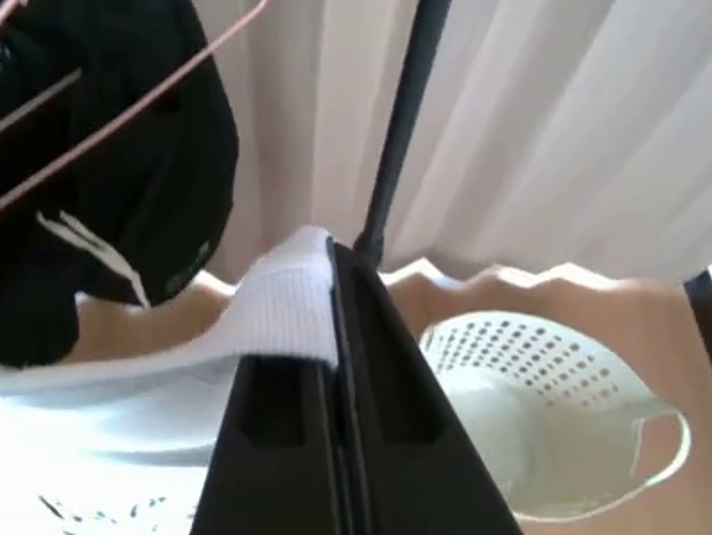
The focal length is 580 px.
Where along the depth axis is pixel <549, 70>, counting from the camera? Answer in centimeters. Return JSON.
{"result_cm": 100.3}
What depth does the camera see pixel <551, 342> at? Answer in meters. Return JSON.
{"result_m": 1.284}
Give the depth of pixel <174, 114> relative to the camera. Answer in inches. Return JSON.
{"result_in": 23.5}
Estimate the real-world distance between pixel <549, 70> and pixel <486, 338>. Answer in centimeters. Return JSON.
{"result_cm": 56.2}
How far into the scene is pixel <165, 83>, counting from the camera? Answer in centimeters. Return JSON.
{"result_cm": 55.8}
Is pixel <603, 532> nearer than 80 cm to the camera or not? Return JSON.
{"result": false}
